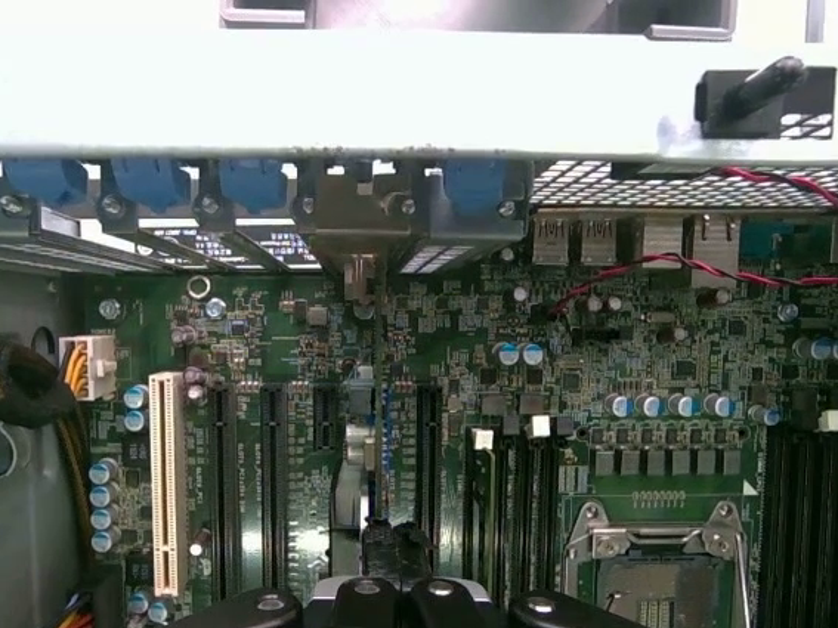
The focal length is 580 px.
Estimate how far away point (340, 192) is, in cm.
12.0
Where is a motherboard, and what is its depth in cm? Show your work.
Location: (565, 429)
Edges: (91, 430), (764, 462)
Apparent span = sqrt((764 - 91)^2 + (462 - 430)^2) = 674 px
True span: about 27.4 cm
Distance = focal length * true span / apparent span = 580 * 27.4 / 674 = 23.6 cm
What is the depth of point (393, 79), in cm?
7.8
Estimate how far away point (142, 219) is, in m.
0.121
